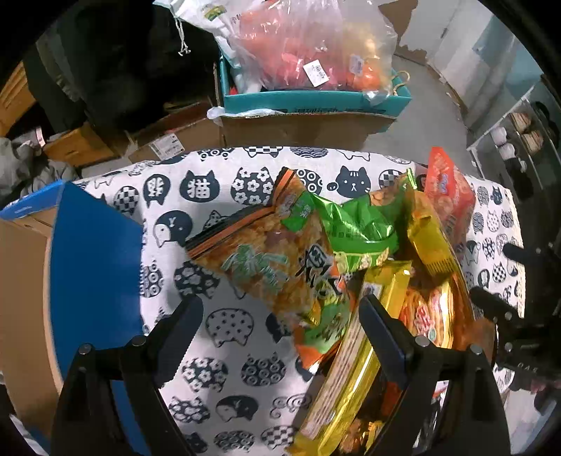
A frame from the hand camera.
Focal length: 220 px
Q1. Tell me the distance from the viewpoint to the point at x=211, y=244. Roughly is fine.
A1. 0.11 m

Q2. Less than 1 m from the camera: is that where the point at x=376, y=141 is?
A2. Yes

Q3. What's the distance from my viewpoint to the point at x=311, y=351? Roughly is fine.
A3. 0.15 m

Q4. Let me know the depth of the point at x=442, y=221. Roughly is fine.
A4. 0.17 m

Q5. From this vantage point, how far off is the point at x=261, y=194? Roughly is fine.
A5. 0.20 m

